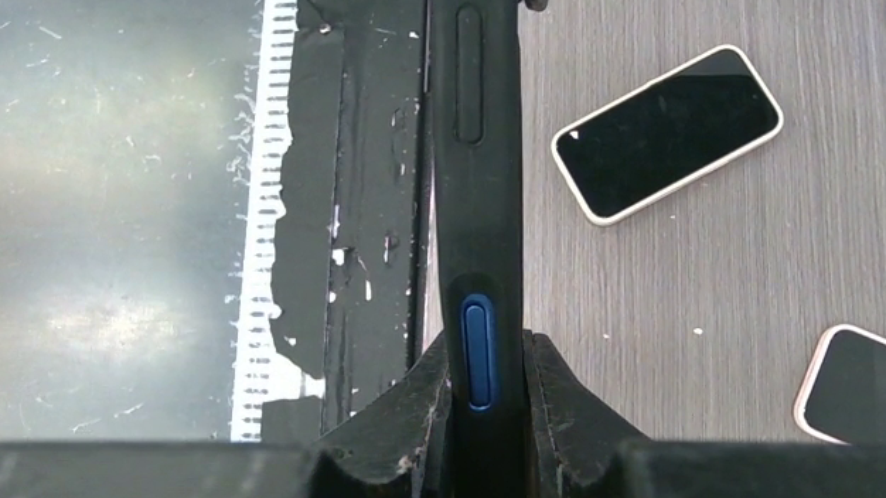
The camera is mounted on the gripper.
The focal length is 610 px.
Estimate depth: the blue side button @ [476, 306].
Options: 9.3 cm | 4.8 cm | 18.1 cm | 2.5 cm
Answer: 9.3 cm
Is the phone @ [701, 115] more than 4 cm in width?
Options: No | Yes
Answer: Yes
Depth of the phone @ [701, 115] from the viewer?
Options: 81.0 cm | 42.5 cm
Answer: 42.5 cm
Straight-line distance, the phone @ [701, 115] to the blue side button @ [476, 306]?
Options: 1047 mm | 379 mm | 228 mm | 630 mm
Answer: 379 mm
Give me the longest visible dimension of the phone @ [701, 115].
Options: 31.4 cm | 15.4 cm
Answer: 15.4 cm
